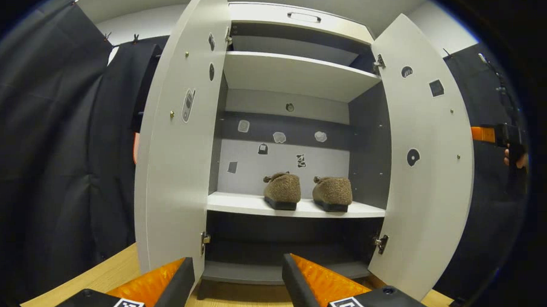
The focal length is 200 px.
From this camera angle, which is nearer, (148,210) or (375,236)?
(148,210)

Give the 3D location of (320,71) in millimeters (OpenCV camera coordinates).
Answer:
(160, -298, 558)

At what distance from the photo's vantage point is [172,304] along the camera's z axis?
66mm

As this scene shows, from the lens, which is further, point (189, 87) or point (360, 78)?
point (360, 78)

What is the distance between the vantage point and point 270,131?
2.415ft

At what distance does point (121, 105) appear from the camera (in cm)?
75.3

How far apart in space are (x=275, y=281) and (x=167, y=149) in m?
0.480

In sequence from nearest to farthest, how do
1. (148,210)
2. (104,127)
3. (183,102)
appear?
(148,210), (183,102), (104,127)

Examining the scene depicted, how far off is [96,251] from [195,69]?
1052 millimetres

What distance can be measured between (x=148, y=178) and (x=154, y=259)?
0.337ft

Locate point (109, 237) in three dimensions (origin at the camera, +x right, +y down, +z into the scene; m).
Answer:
(-0.819, 0.480, 0.624)

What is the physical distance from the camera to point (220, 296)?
417mm

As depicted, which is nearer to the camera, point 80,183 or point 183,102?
point 183,102

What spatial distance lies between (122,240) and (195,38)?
3.637ft

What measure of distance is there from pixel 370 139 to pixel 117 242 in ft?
4.246

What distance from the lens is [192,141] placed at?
0.280 meters

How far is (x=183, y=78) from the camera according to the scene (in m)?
0.214

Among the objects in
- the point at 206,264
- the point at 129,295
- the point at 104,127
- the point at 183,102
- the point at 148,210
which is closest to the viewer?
the point at 129,295

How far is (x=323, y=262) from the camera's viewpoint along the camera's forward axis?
53.3 cm

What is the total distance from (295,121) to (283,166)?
0.676 feet

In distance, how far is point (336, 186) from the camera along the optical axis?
43.4 cm

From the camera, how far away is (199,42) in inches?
9.71

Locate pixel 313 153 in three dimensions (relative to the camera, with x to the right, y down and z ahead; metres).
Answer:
(0.160, -0.002, 0.755)
